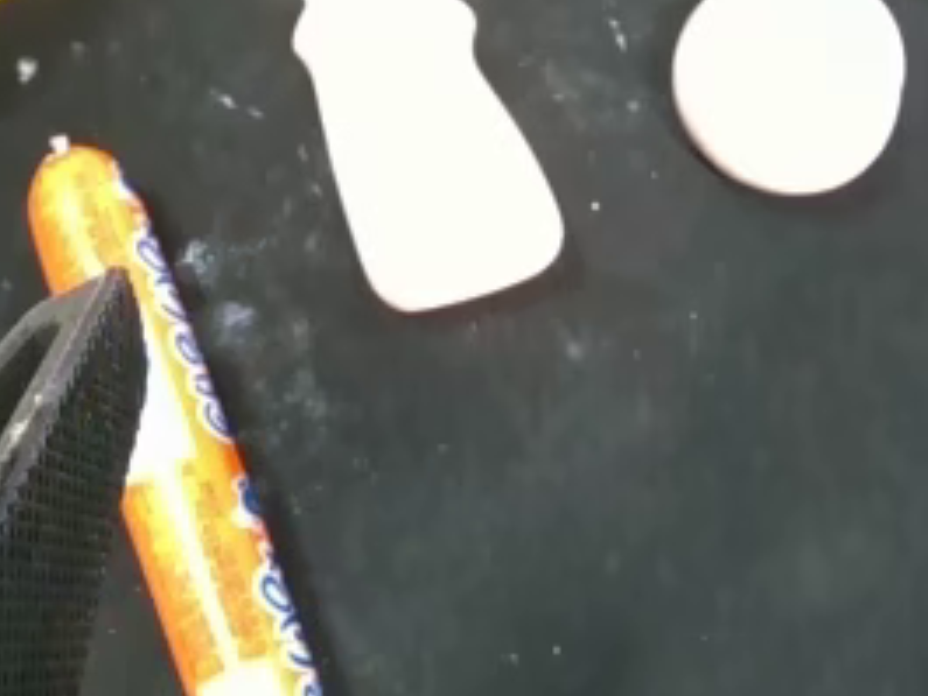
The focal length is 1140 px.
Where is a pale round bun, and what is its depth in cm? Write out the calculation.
Pixel: (789, 47)
Edges: (678, 55), (898, 99)
Span in pixels = sqrt((898 - 678)^2 + (99 - 55)^2) = 224 px
Actual span: about 6.5 cm
Distance from the camera = focal length * actual span / span in pixels = 1140 * 6.5 / 224 = 33.1 cm
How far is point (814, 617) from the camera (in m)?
0.300
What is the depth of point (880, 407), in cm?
32.5
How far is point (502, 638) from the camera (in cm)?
28.4
